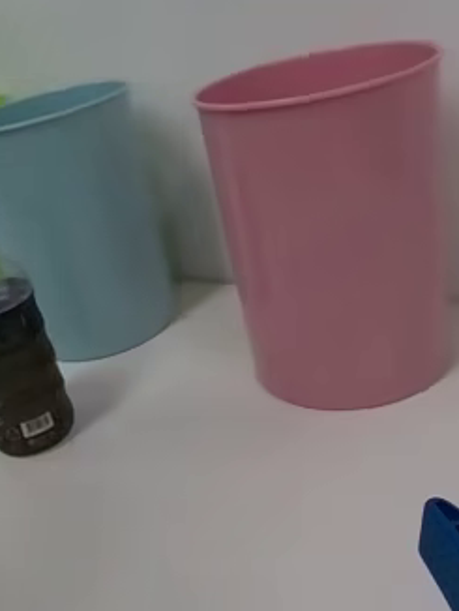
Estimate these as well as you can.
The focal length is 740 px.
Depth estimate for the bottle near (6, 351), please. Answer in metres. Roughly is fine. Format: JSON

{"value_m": 0.50}

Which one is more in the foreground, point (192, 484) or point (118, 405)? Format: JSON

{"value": "point (192, 484)"}

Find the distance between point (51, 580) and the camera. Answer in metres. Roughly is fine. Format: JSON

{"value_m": 0.42}

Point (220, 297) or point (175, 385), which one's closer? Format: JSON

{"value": "point (175, 385)"}

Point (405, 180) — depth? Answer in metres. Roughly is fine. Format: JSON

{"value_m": 0.46}

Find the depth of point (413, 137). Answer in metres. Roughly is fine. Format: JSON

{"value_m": 0.46}

